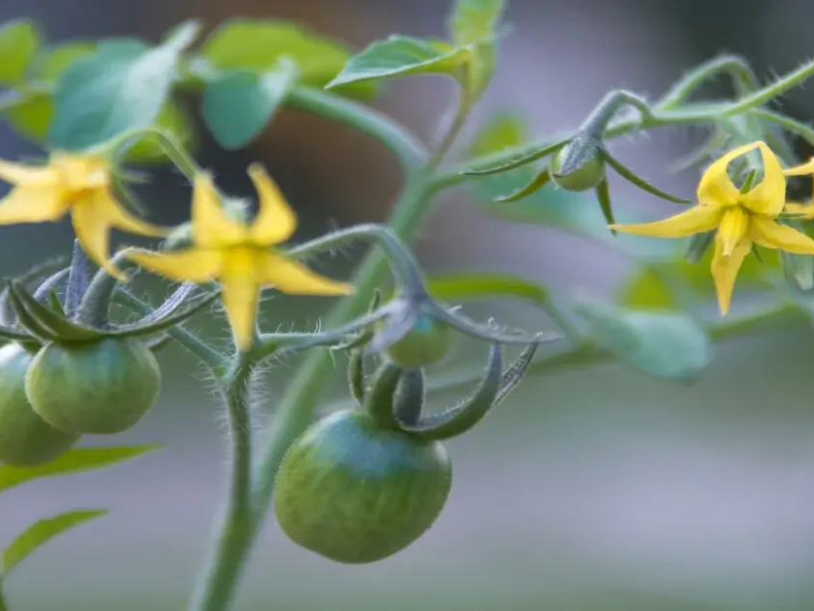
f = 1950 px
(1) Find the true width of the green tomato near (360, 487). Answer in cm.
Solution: 1.6 cm
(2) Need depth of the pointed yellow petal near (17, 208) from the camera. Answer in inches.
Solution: 6.7 in
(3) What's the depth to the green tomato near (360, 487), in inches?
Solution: 7.2 in
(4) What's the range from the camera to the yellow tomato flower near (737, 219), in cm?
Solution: 18.4 cm
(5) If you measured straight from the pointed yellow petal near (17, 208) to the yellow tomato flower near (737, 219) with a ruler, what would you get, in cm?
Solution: 6.6 cm
